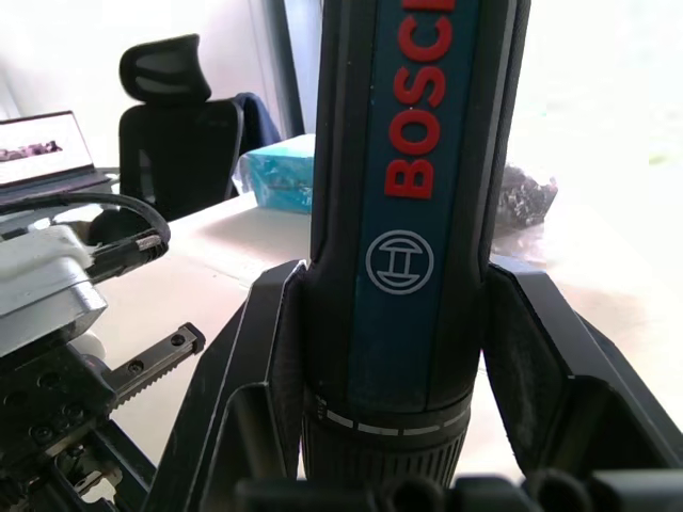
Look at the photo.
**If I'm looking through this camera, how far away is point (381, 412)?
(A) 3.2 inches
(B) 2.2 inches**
(A) 3.2 inches

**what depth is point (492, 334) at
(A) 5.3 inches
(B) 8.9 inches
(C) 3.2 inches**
(C) 3.2 inches

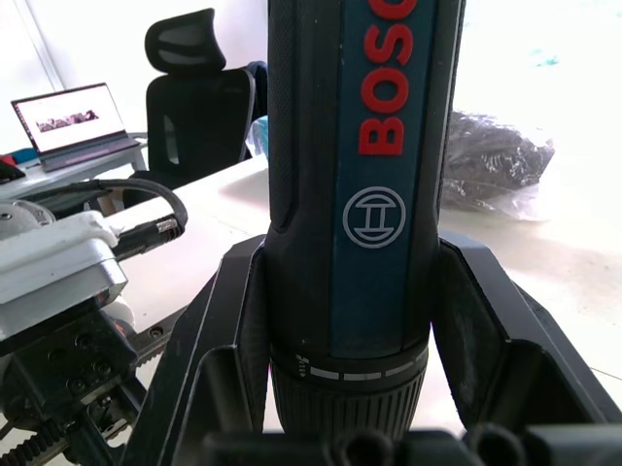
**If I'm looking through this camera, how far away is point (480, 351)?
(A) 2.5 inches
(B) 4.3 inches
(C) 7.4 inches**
(A) 2.5 inches

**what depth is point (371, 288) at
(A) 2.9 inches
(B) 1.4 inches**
(A) 2.9 inches

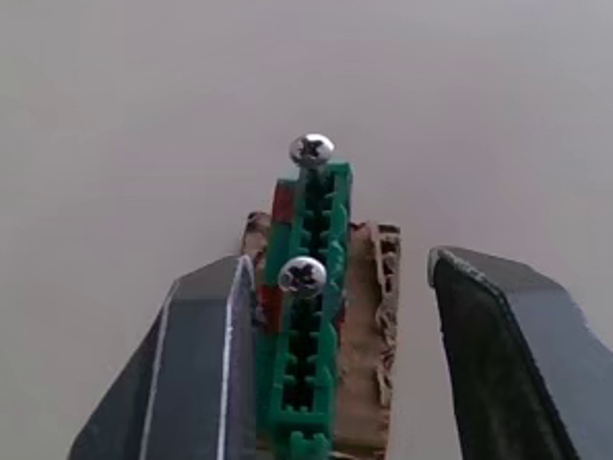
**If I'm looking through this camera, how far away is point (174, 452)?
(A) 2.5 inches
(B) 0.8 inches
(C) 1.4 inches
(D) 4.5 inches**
(A) 2.5 inches

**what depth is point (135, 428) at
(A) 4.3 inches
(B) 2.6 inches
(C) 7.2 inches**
(B) 2.6 inches

